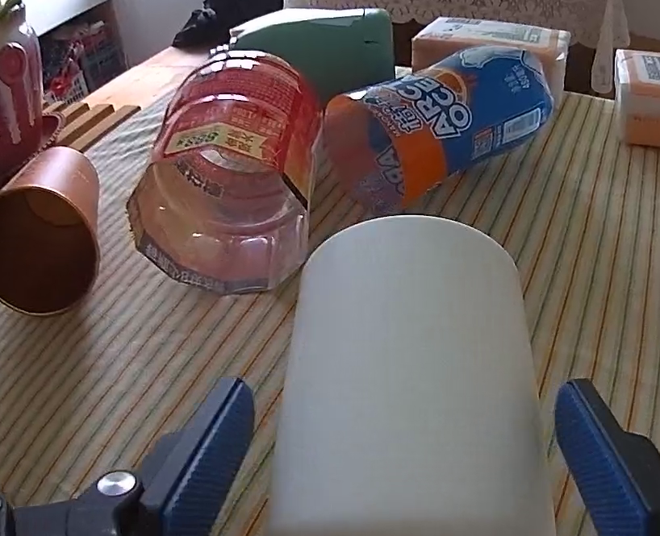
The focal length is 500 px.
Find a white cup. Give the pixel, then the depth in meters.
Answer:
[413, 404], 0.096 meters

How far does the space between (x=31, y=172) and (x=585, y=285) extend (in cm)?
27.8

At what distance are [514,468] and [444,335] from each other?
0.033 m

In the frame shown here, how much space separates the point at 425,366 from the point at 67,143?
500 millimetres

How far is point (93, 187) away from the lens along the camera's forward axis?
26.3cm

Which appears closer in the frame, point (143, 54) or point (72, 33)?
point (72, 33)

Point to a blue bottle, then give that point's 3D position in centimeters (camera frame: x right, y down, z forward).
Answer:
(449,122), at (5.7, -7.1, 22.8)

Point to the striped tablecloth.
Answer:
(643,259)

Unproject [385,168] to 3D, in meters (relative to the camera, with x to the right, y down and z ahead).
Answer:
(0.026, -0.048, 0.233)

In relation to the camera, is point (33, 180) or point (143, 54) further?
point (143, 54)

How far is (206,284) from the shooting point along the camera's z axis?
0.231 metres

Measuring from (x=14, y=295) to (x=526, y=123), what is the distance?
299 millimetres

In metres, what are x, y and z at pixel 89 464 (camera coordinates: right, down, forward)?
(-0.101, 0.080, 0.176)

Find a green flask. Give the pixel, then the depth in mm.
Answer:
(320, 49), 286 mm

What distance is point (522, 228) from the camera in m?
0.239

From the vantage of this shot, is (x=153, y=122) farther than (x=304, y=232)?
Yes

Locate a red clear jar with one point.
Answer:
(231, 186)

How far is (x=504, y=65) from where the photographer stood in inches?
9.50

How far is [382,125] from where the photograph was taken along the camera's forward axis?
21.6cm

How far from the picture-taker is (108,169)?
342 mm

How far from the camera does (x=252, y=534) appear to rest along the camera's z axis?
0.150 metres

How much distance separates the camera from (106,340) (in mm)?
223
